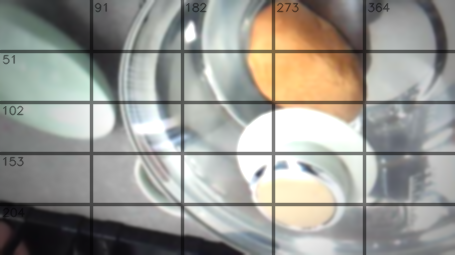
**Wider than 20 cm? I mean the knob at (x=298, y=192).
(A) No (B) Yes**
A

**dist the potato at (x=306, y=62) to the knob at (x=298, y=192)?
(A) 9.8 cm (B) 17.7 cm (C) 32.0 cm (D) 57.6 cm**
A

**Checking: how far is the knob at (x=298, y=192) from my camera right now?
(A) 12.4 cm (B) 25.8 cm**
B

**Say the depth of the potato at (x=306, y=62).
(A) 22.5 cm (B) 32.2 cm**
B

